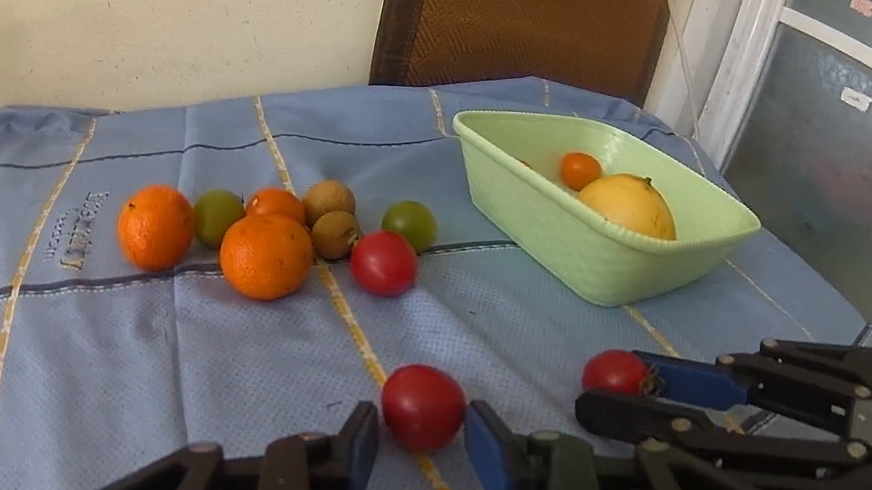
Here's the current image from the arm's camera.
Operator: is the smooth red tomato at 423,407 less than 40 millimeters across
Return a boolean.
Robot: true
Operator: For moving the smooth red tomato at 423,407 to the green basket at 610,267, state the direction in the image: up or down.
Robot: up
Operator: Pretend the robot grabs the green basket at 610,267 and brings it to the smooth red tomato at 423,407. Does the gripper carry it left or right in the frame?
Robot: left
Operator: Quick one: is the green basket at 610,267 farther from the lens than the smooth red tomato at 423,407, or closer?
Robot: farther
